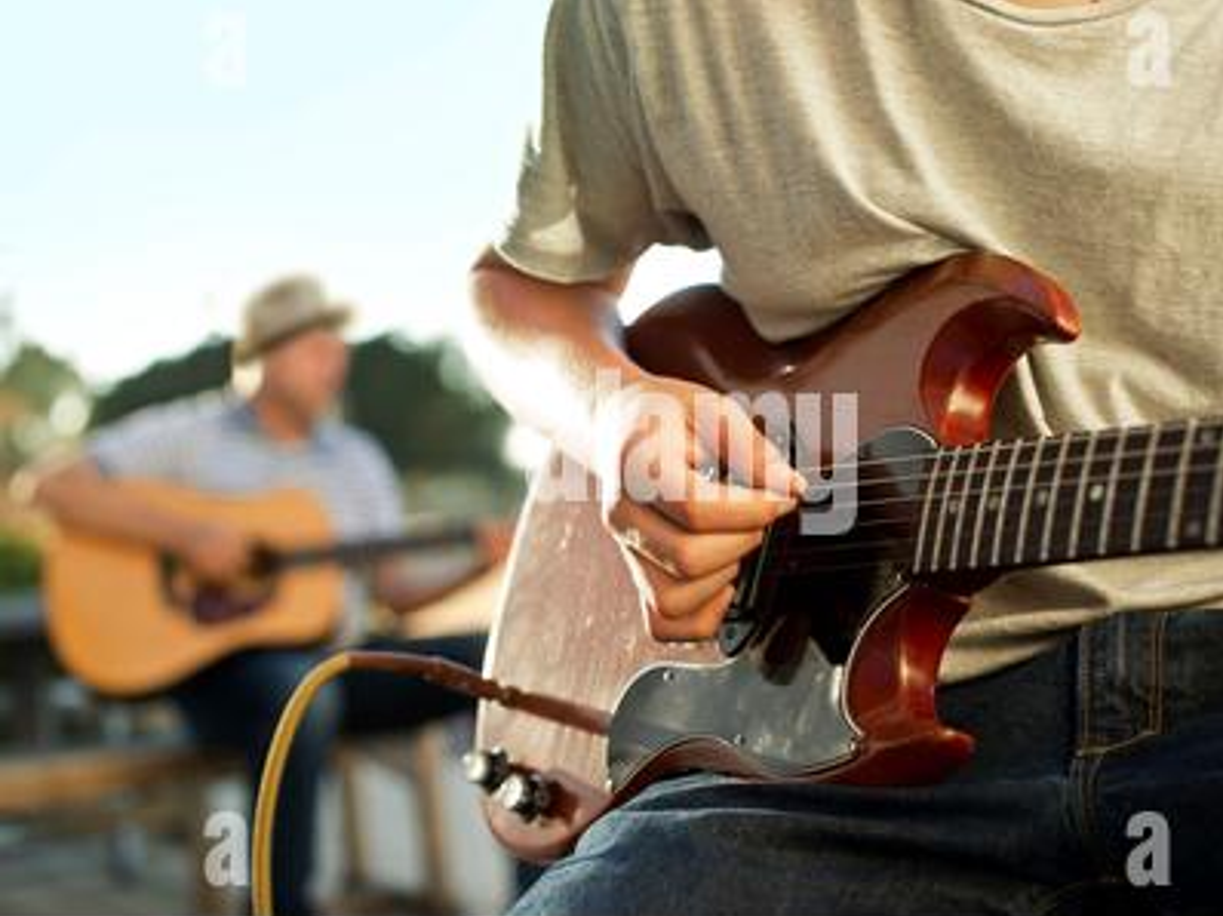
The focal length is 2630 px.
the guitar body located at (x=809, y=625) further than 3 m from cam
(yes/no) No.
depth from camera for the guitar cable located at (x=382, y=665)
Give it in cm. ~151.9 cm.
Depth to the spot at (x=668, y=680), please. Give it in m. ~1.437 m.
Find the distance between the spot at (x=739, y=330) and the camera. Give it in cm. ~149.1 cm.
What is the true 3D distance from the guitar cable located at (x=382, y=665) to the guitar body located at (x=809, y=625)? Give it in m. ~0.275 m.
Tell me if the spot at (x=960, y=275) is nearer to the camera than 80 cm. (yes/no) No.
